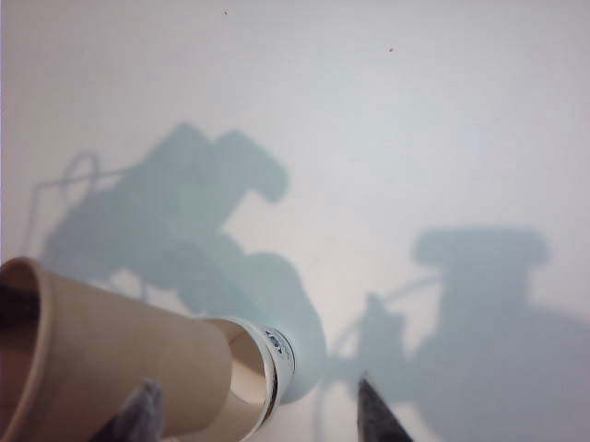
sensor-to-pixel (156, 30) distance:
0.421 m
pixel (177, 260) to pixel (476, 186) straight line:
0.258 m
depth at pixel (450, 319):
0.316 m
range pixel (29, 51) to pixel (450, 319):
0.500 m
